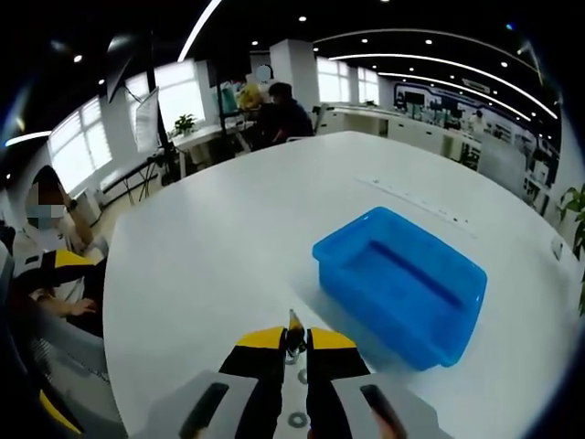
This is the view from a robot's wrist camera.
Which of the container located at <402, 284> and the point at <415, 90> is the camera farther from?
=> the point at <415, 90>
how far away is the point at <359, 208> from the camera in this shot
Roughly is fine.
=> 33 centimetres
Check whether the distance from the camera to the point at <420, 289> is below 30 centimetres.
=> yes
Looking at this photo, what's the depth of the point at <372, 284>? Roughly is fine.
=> 20 centimetres
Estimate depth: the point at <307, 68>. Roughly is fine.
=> 294 centimetres
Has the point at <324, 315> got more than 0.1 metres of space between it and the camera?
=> yes
